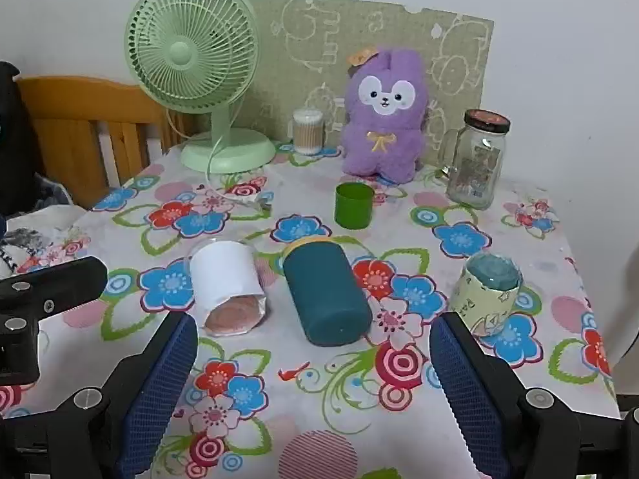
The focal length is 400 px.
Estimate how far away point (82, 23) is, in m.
0.755
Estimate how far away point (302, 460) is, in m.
0.262
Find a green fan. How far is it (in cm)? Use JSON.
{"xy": [191, 35], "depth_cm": 50.0}
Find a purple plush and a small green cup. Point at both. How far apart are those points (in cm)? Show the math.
Purple plush: pixel (385, 99), depth ≈ 61.0 cm
Small green cup: pixel (353, 209), depth ≈ 51.5 cm
Offset across the image ≈ 18.9 cm
Depth offset = 61.0 - 51.5 = 9.5 cm
Straight-line distance = sqrt(offset across the image^2 + depth offset^2) = sqrt(18.9^2 + 9.5^2) = 21.2 cm
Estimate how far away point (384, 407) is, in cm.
30.4
